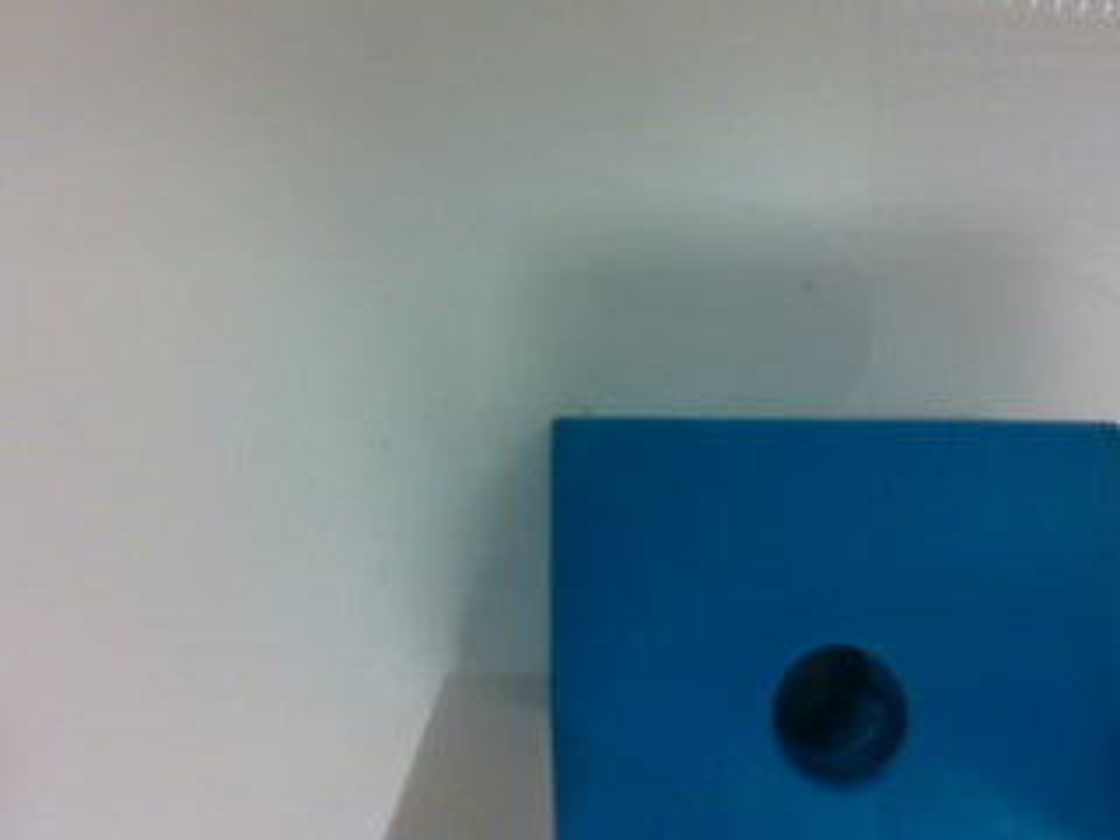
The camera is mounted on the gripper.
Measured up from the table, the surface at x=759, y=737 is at 1.1 inches.
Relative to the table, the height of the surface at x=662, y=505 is 1.1 inches.
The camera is 6.1 inches above the table.
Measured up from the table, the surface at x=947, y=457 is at 1.1 inches.
